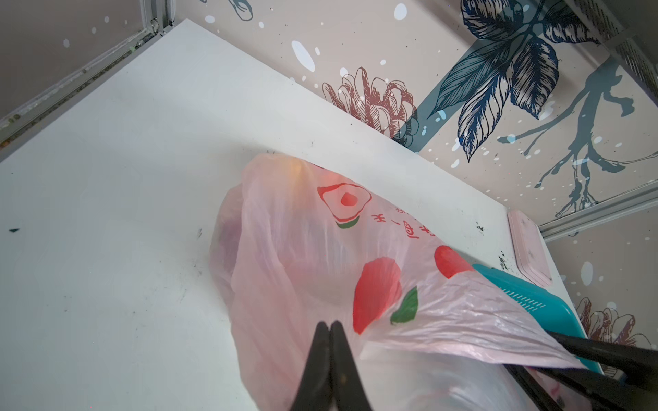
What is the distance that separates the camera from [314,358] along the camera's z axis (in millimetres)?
73

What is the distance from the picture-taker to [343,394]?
0.061 metres

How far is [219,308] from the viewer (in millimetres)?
253

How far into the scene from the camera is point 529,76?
1.556 feet

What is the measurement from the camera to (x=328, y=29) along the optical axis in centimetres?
45.1

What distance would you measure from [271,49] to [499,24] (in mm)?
434

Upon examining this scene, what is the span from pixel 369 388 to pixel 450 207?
20.53 inches

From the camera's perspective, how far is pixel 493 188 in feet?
2.309

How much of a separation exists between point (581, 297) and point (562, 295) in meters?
0.109

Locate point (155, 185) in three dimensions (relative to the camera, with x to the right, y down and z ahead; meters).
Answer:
(-0.209, -0.017, 0.281)

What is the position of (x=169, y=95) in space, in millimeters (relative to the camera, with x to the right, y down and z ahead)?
(-239, -149, 349)

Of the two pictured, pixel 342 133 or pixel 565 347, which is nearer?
pixel 565 347

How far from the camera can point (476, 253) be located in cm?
53.2

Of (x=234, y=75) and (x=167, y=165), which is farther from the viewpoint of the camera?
(x=234, y=75)

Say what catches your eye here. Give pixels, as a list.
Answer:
- orange fruit (299, 171)

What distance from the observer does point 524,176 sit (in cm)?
66.1

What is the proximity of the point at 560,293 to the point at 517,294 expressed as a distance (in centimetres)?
42.7

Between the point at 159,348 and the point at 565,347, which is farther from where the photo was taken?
the point at 159,348
